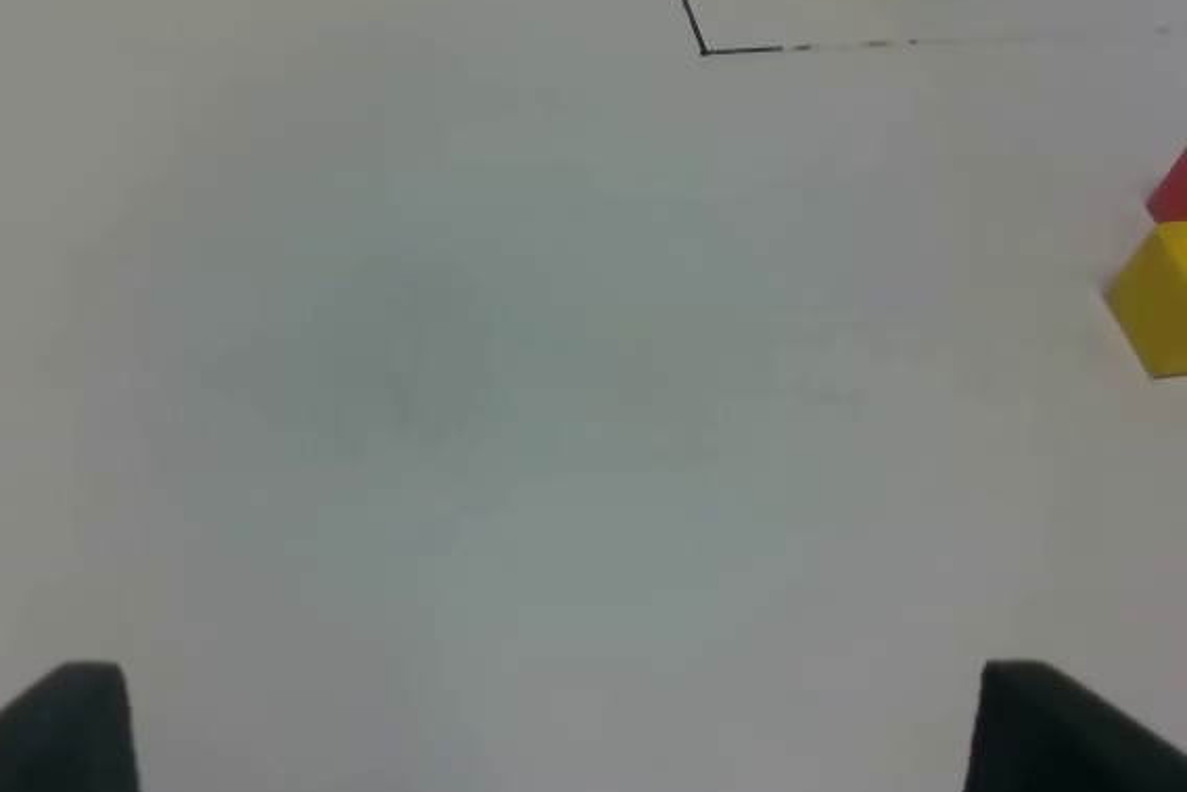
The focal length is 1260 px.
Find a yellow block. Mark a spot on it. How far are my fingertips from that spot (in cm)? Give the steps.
Where the fingertips would meet: at (564, 705), depth ≈ 12.4 cm
Yellow block: at (1148, 295), depth ≈ 43.6 cm
Forward = object depth - fingertip depth = 43.6 - 12.4 = 31.2 cm
Right of the fingertips ≈ 20.7 cm
Down from the fingertips ≈ -6.5 cm
Total distance = √(forward² + right² + down²) = √(31.2² + 20.7² + (-6.5)²) = 38.0 cm
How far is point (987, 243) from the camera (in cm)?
46.8
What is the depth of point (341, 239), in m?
0.439
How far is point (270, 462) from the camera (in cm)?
38.7
